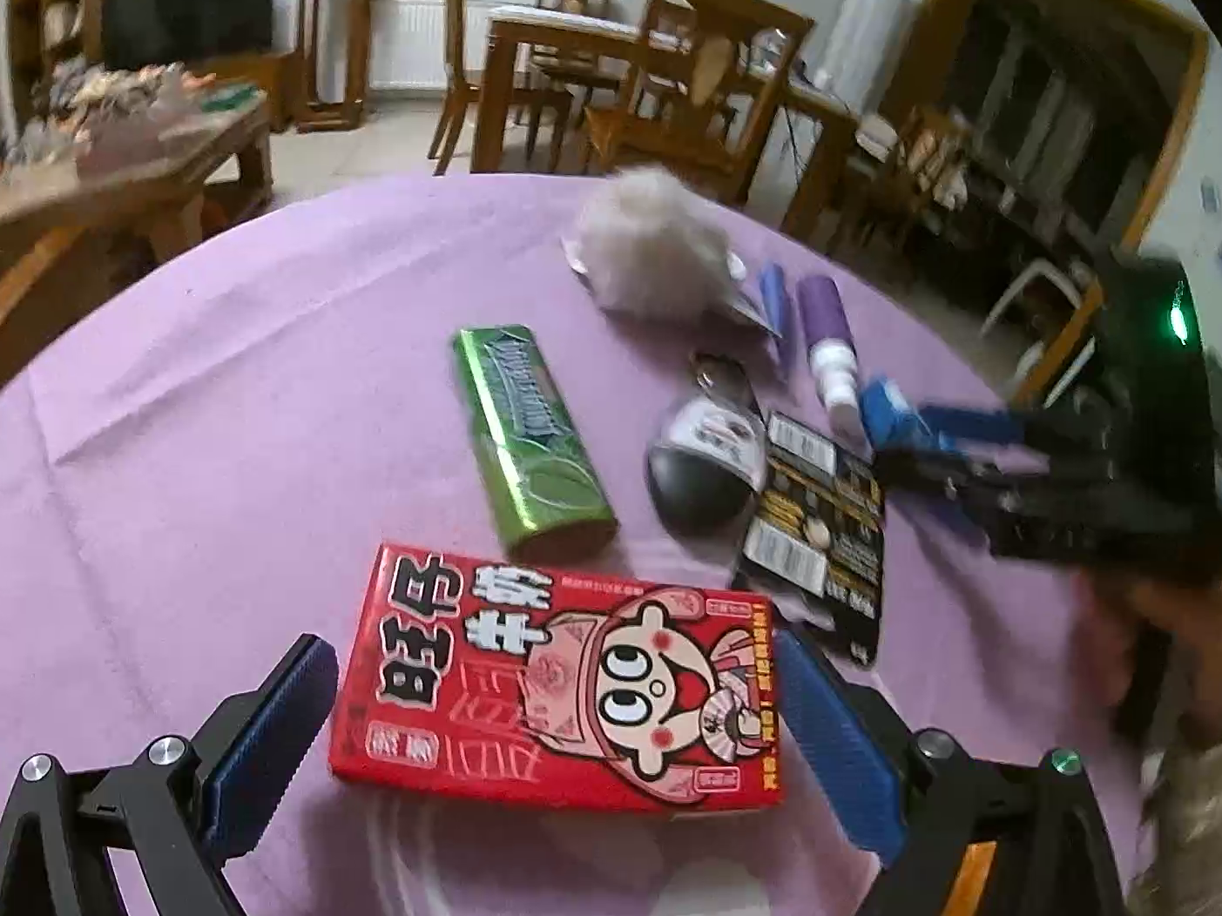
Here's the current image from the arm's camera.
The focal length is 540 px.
Q1. If you read the photo like a line of English text, does the black blister card at (818,534) come after or before the middle?
A1. After.

Q2. Would a coin placed midway between the black blister card at (818,534) and the green gum pack at (535,442) be on the left of the green gum pack at (535,442) in the photo?
A2. No.

